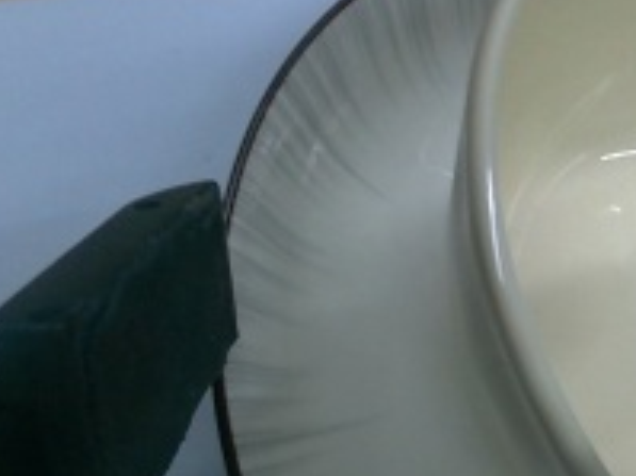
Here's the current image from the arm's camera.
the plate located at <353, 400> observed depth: 12.5 cm
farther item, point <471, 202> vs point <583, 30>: Point <583, 30>
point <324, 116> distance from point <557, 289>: 6.1 cm
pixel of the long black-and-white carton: Not in view
